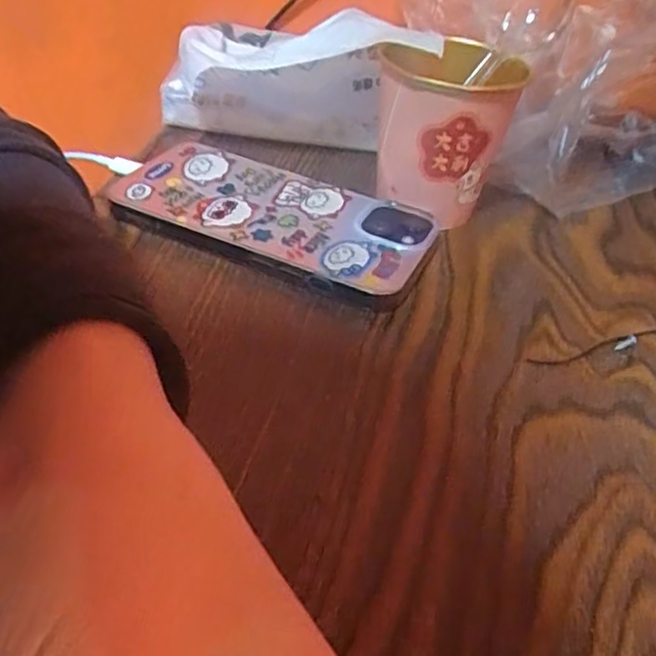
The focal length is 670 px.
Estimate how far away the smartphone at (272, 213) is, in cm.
31.4
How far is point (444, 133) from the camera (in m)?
0.29
